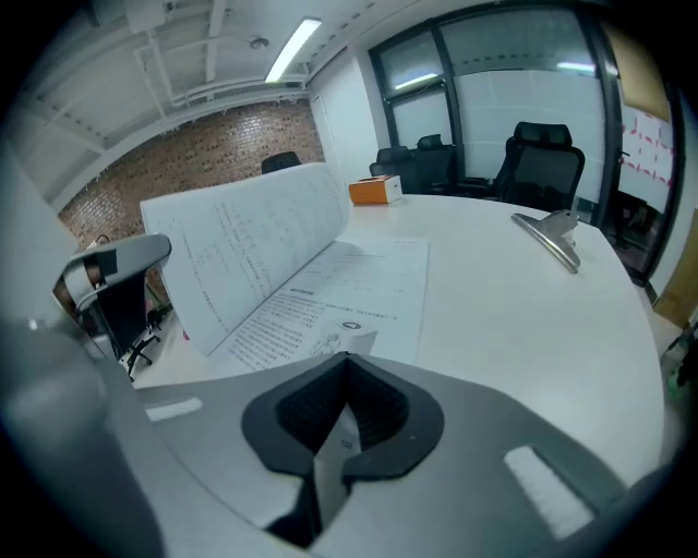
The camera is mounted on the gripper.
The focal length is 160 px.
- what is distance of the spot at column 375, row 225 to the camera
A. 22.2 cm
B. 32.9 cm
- B. 32.9 cm
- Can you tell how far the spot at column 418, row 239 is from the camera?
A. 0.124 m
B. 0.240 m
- B. 0.240 m
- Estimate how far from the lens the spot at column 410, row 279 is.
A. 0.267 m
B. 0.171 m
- B. 0.171 m
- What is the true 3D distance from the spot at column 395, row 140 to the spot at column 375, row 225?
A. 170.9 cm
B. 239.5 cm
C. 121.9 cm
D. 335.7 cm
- B. 239.5 cm
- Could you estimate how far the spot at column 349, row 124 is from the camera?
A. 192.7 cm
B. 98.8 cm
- A. 192.7 cm
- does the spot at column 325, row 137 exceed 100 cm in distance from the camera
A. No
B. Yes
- B. Yes
